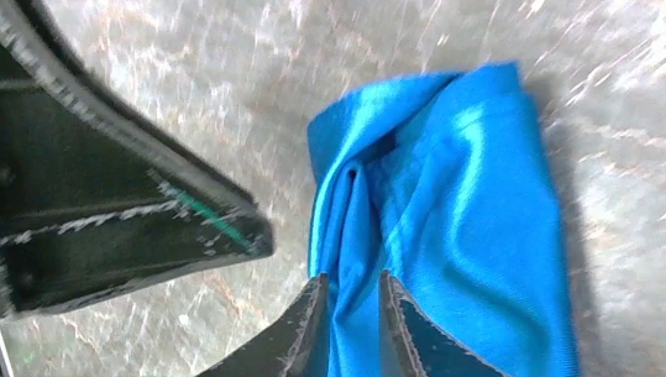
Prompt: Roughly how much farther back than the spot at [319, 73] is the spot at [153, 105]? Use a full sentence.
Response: The camera's distance to the spot at [153, 105] is greater than its distance to the spot at [319, 73] by 8.1 cm.

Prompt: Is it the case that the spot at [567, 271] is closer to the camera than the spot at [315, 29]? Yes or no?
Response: Yes.

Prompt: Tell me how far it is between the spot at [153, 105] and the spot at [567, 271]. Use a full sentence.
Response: The Euclidean distance from the spot at [153, 105] to the spot at [567, 271] measures 24.6 cm.

